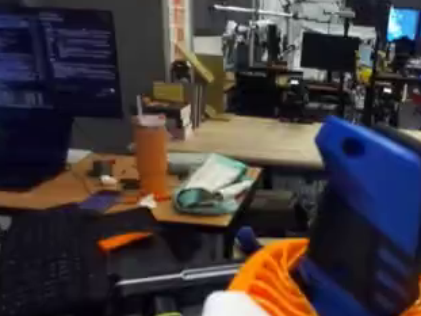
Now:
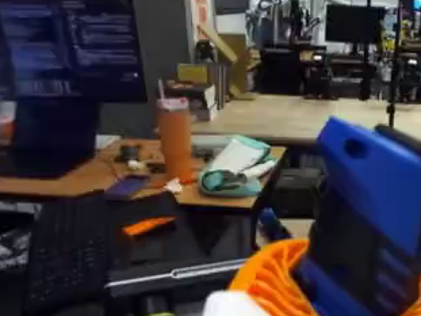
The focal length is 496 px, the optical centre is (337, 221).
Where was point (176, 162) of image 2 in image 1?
[152, 178]
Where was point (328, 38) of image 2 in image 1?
[303, 64]
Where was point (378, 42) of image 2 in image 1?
[352, 71]
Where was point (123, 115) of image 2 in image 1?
[96, 131]
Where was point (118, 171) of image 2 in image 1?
[90, 186]
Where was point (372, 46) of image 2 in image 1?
[347, 74]
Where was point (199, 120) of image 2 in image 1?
[174, 138]
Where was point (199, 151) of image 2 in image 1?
[174, 168]
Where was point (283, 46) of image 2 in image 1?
[260, 70]
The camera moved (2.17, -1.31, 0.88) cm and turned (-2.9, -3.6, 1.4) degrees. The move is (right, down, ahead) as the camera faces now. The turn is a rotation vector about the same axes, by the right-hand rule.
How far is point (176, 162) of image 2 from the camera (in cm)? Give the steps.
Same point in image 1: (152, 178)
Lens distortion: small
Without the rotation = (152, 178) rotated by (2.9, 3.6, -1.4) degrees = (185, 158)
Disparity in x = 185 − 176 = 9 px, too small to triangulate
Depth by eye ≈ 157.8 cm
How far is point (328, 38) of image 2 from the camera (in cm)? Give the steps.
Same point in image 1: (303, 64)
Lens distortion: small
Without the rotation = (303, 64) rotated by (2.9, 3.6, -1.4) degrees = (330, 37)
Disparity in x = 330 − 328 = 2 px, too small to triangulate
Depth by eye ≈ 426.7 cm
